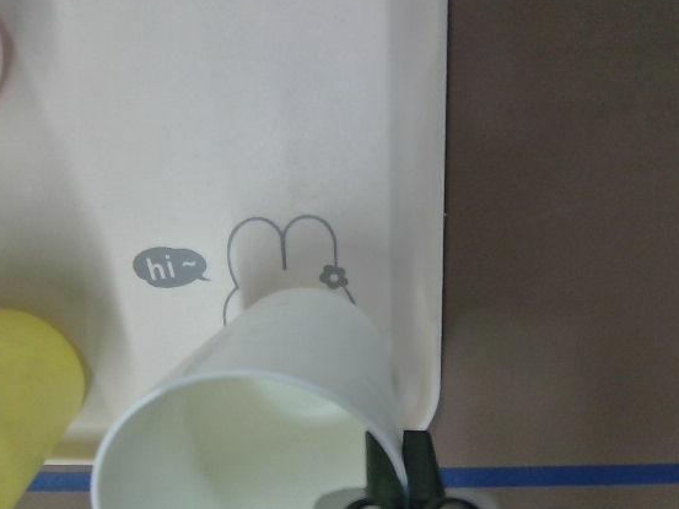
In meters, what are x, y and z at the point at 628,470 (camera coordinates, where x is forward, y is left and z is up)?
(0.234, -0.121, -0.091)

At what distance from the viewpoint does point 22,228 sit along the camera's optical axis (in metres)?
0.22

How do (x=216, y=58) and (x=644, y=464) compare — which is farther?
(x=644, y=464)

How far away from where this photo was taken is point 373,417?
13.8 cm

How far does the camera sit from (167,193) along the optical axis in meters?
0.21

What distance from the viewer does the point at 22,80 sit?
206 mm

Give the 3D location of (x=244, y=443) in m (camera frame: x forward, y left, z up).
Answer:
(0.194, 0.032, -0.064)

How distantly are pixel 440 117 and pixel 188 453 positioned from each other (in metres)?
0.14

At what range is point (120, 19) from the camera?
19.8 centimetres

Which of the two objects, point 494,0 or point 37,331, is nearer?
point 494,0

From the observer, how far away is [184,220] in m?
0.22

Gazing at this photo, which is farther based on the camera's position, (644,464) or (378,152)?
(644,464)

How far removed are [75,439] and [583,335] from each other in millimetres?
213

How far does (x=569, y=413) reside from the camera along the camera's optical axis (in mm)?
229

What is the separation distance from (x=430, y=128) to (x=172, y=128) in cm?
9.2

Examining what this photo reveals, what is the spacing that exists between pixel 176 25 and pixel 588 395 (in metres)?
0.21

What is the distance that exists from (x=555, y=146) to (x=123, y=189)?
158 mm

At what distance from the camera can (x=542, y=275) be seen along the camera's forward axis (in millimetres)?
214

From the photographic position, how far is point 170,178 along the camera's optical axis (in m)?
0.21

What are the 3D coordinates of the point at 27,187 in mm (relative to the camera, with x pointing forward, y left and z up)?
(217, 116, 25)
